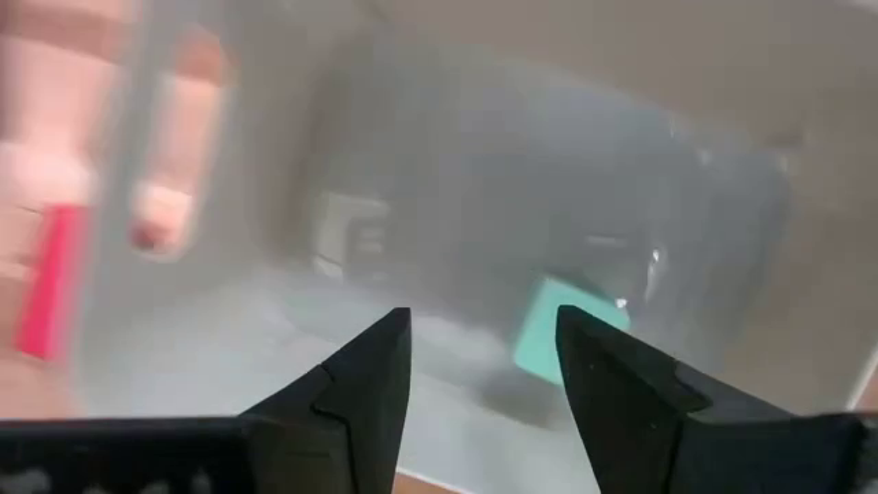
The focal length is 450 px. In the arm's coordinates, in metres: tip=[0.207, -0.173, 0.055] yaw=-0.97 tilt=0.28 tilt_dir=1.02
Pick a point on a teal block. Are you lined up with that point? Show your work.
Teal block: pixel (559, 294)
Going straight down, the gripper lands at: (494, 278)
Error right in the picture ≈ 0.022 m
Error up in the picture ≈ 0.000 m
Picture right, in the arm's axes = (cos(yaw), sin(yaw)) = (cos(-0.97), sin(-0.97)) = (0.565, -0.825)
Picture up, in the arm's axes = (-sin(yaw), cos(yaw)) = (0.825, 0.565)
Move = error right × picture right + error up × picture up = 0.022 × (0.565, -0.825) + 0.000 × (0.825, 0.565) = (0.012, -0.018) m
New position = tip + move = (0.207, -0.173) + (0.012, -0.018) = (0.219, -0.191) m
Distance to move = √(0.012² + (-0.018)²) = 0.022 m
Lined up (within 0.02 m)? 0.022 ≥ 0.02, so no
